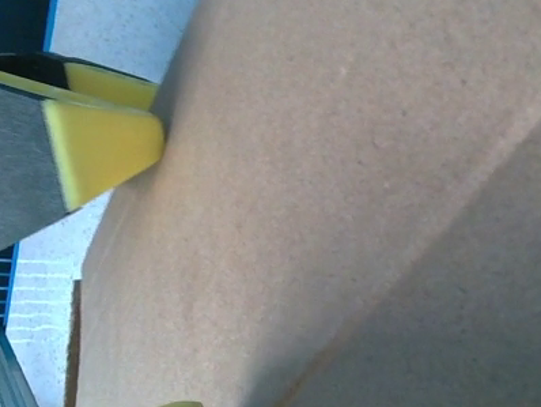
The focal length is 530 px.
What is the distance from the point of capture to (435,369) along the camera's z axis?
70 millimetres

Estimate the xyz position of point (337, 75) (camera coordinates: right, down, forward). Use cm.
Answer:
(1.3, -2.5, 10.6)

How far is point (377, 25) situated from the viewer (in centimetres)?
9.8

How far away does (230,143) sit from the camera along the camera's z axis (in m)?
0.143

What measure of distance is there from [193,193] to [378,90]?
3.08 inches

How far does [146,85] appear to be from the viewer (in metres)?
0.240

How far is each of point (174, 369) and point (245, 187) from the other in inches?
2.18

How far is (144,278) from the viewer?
7.18 inches

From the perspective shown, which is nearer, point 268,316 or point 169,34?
point 268,316

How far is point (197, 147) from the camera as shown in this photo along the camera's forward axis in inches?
6.40

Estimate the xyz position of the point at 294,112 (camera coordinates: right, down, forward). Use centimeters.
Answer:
(0.5, -2.0, 11.8)

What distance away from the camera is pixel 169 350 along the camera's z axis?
0.151 m

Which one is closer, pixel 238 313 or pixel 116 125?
pixel 238 313

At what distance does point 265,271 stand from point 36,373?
0.476 metres

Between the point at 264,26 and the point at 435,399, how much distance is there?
103mm

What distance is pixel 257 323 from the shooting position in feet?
0.372

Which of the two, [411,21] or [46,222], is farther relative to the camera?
[46,222]

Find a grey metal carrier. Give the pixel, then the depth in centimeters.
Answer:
(7,396), 59.0 centimeters
